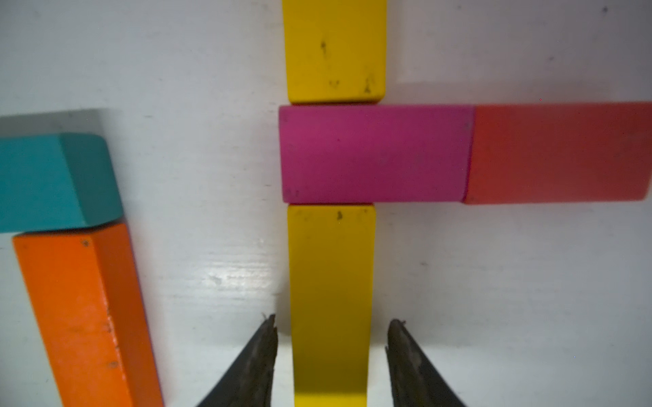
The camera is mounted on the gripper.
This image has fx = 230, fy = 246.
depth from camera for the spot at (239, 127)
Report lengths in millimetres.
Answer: 85
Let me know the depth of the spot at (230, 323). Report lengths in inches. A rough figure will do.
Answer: 4
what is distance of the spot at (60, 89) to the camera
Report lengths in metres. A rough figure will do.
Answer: 0.08
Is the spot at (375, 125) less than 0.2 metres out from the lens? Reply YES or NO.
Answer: YES
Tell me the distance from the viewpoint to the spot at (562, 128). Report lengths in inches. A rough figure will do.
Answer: 3
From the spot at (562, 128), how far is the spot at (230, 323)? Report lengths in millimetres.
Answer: 142
